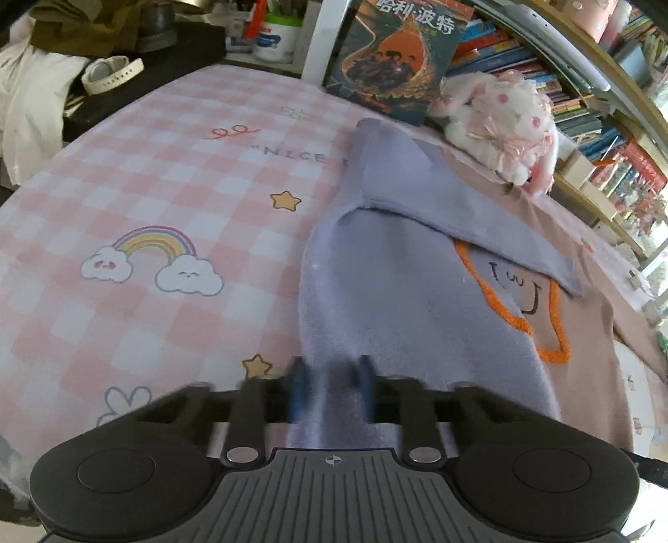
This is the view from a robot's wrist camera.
**closest to cam between the pink checked tablecloth at (x=146, y=188) and the point at (x=163, y=80)?
[1] the pink checked tablecloth at (x=146, y=188)
[2] the point at (x=163, y=80)**
[1]

**The point at (x=464, y=229) is how far from the camera?
[1] 27.1 cm
[2] 14.9 cm**
[1]

**Can you tell how far the point at (x=482, y=328) is from the camera?
[1] 32.9 cm
[2] 20.2 cm**
[2]

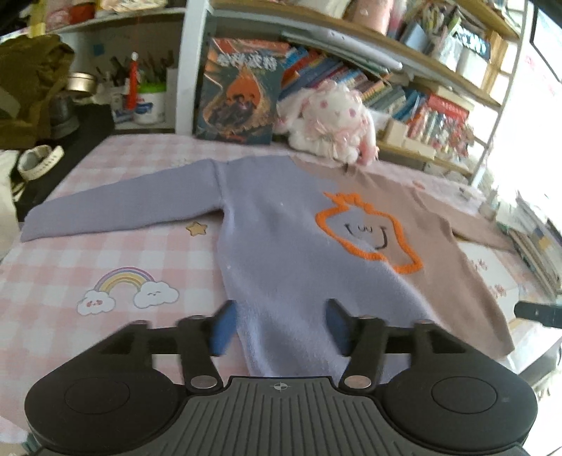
**closest to cam between the two-tone sweater at (x=281, y=246) and the point at (x=159, y=175)?
[1] the two-tone sweater at (x=281, y=246)
[2] the point at (x=159, y=175)**
[1]

**The point at (x=314, y=324) is how far from the camera?
[1] 22.0 cm
[2] 12.2 cm**
[1]

**Can you tell how far the point at (x=137, y=88) is from the camera?
[1] 12.1 cm
[2] 48.1 cm
[3] 19.2 cm
[4] 30.4 cm**
[2]

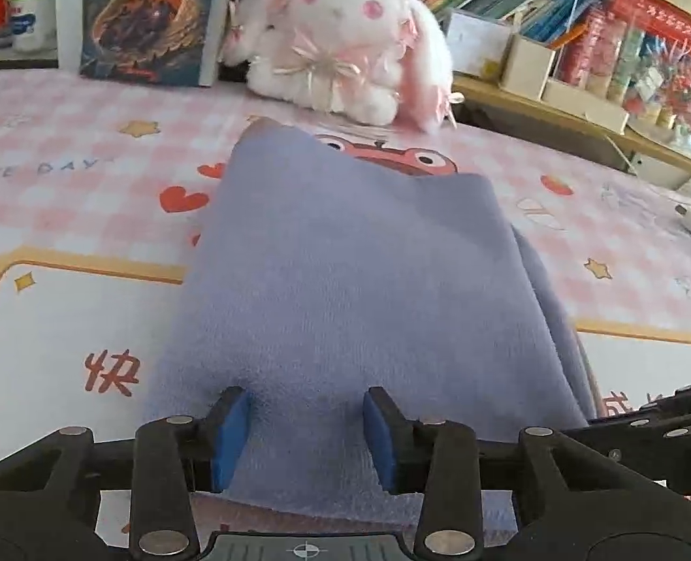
**closest to cam between the point at (x=12, y=407) and the point at (x=522, y=186)?
[1] the point at (x=522, y=186)
[2] the point at (x=12, y=407)**
[2]

**The point at (x=283, y=30) is how far from the camera?
[1] 28.3 cm
[2] 66.7 cm
[3] 43.4 cm**
[3]

**Can you tell how far the purple cloth at (x=347, y=289) is from the camera?
[1] 10.9 cm
[2] 6.2 cm
[3] 19.2 cm
[4] 33.9 cm**
[3]

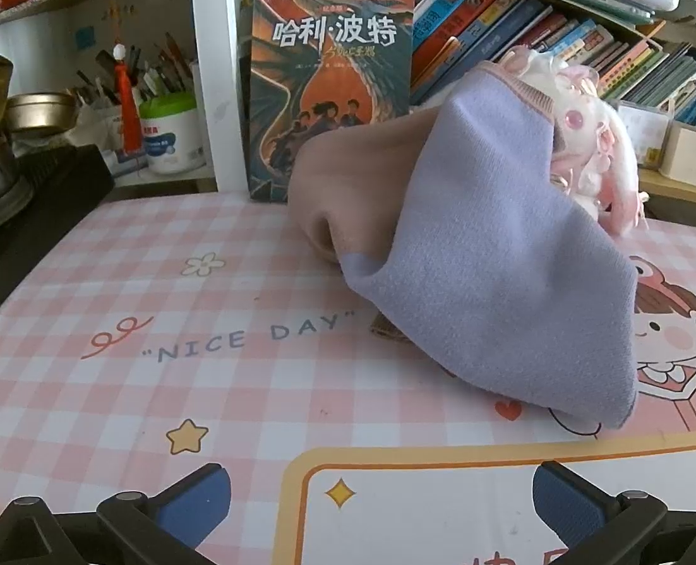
**closest to cam between the sweater at (x=509, y=246) and the upright book at (x=329, y=88)?
[1] the upright book
[2] the sweater**
[2]

**The point at (x=173, y=384) is how far from the camera?
[1] 28.5 cm
[2] 53.5 cm
[3] 100.4 cm**
[1]

**Can you tell how far the point at (x=363, y=19) is from the camera?
[1] 70.0 cm
[2] 40.7 cm
[3] 120.3 cm
[4] 23.7 cm**
[2]

